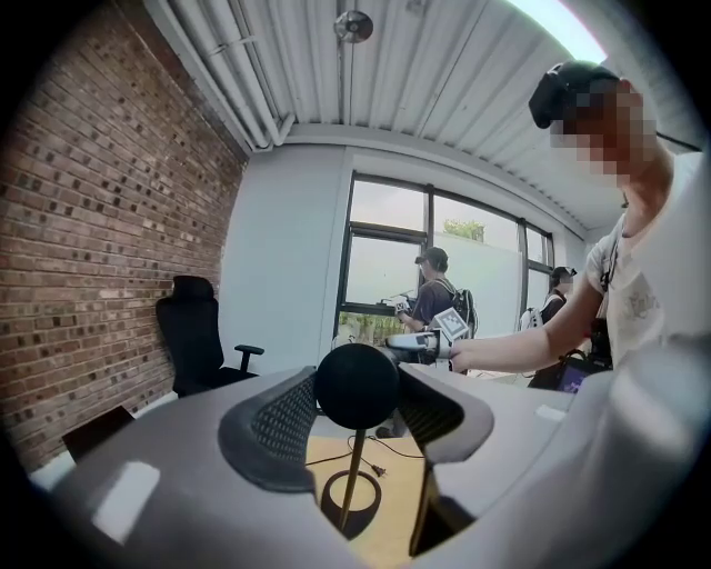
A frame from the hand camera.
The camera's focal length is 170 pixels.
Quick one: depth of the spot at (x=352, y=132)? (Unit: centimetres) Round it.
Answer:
136 centimetres.
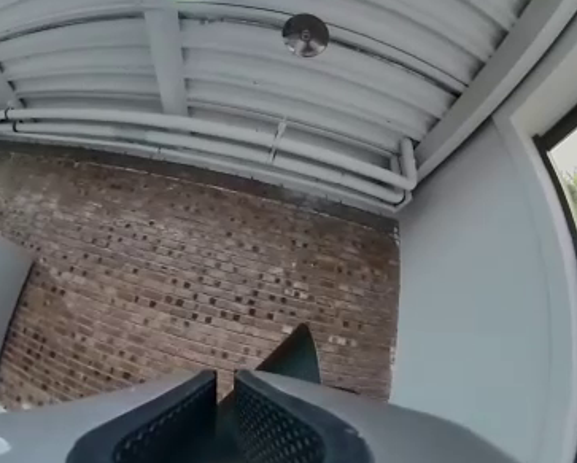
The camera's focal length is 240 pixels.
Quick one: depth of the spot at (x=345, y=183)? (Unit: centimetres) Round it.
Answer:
175 centimetres.
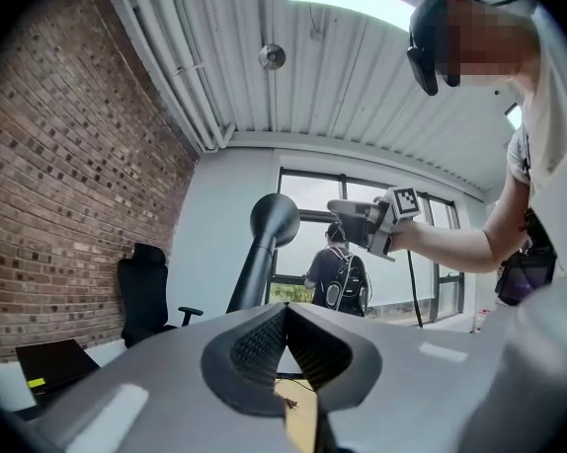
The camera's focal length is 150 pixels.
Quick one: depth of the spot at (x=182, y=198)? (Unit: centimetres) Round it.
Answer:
155 centimetres.
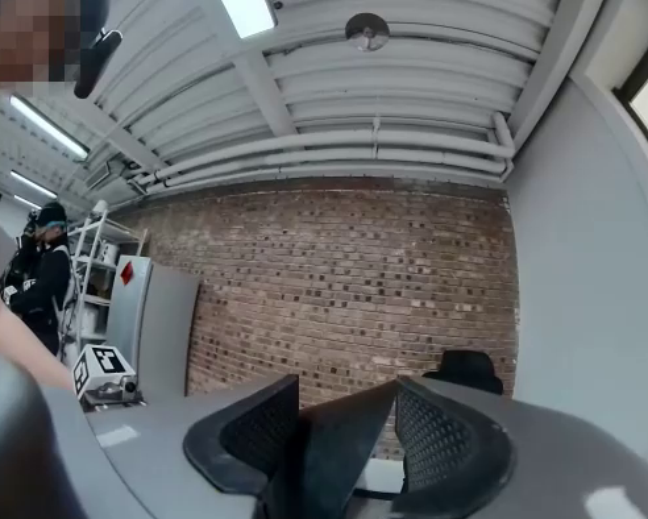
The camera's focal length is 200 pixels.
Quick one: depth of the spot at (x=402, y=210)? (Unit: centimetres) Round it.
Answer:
149 centimetres.
